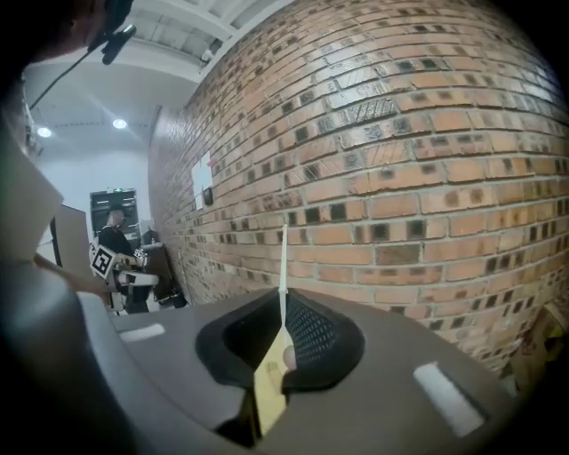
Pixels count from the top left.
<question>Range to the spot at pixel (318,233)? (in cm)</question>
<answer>~38.1 cm</answer>
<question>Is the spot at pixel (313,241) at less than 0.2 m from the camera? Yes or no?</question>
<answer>no</answer>
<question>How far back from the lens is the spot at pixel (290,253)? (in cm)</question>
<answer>~44.9 cm</answer>
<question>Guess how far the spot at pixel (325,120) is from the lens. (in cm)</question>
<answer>~31.0 cm</answer>
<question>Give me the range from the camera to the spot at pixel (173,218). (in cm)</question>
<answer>~131.3 cm</answer>
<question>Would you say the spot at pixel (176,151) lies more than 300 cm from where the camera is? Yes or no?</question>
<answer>no</answer>
